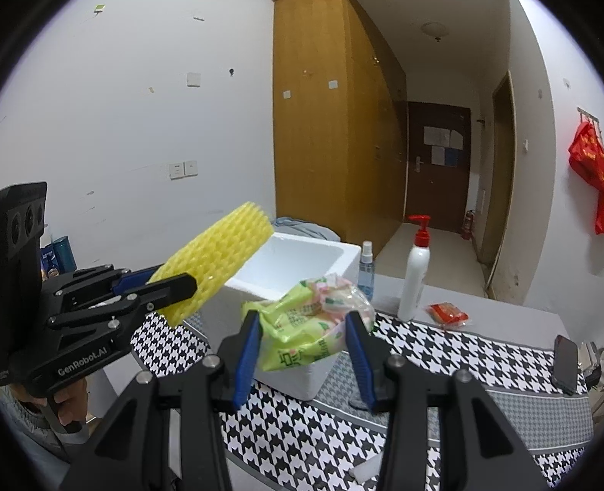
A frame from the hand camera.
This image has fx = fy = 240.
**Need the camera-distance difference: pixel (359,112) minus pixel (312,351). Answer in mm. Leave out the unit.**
1315

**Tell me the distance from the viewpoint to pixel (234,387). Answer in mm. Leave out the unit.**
67

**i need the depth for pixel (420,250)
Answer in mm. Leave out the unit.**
366

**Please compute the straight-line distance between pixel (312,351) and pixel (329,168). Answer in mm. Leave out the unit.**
1486

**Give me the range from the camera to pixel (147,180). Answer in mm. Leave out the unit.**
933

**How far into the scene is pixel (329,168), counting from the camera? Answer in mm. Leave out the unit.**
1475

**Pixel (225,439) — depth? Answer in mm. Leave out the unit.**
200

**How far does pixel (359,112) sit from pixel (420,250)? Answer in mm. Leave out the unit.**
1431

